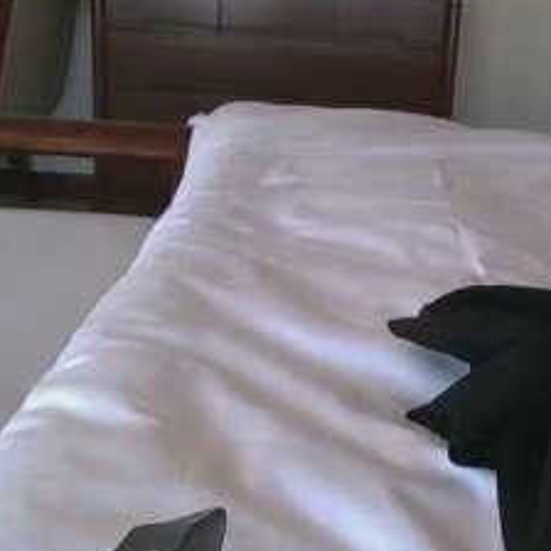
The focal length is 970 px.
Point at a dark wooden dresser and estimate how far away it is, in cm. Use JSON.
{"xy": [198, 33], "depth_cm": 301.0}
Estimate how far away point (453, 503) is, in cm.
44.3
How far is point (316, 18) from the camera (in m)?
3.022
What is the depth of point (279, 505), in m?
0.434
